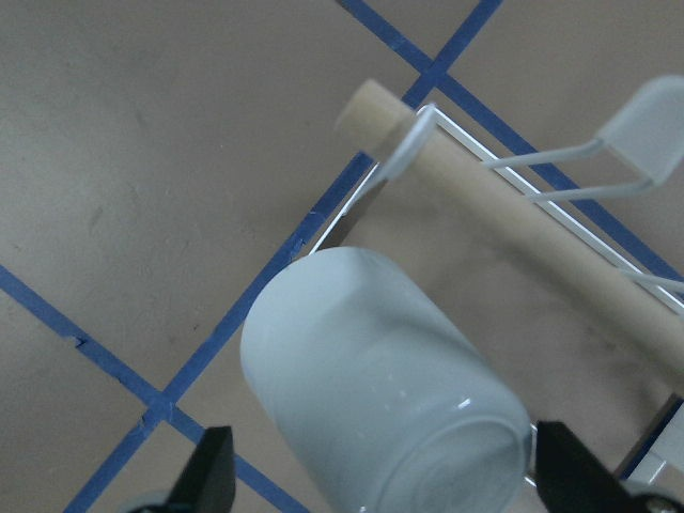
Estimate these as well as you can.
**whats closer to the camera the IKEA cup at (375, 395) or the table at (139, 161)**
The IKEA cup

**Which lies at a shorter distance from the camera: pixel (31, 139) or pixel (362, 423)?**
Pixel (362, 423)

**Of the two, pixel (284, 195) and pixel (305, 310), which is closest to the camera?**
Pixel (305, 310)

**Compared to pixel (475, 423), how much farther from the lens is pixel (100, 347)? Give it in m.**
0.148 m

**What depth does the camera see pixel (468, 290) at? Give it in m.**
0.277 m

